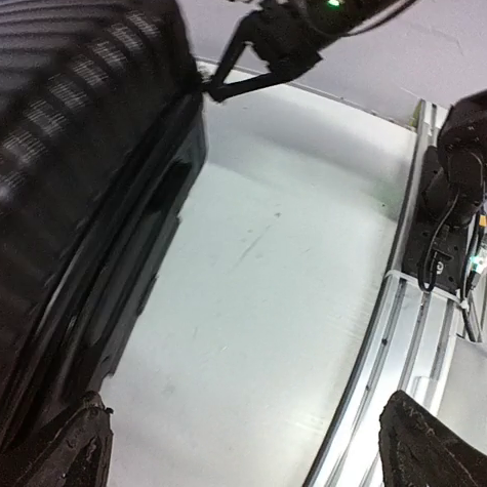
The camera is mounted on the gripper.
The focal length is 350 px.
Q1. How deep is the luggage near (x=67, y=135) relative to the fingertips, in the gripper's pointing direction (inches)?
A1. Still 4.4 inches.

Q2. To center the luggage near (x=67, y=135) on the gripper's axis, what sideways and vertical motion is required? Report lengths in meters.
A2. It's 0.096 meters to the left and 0.065 meters up.

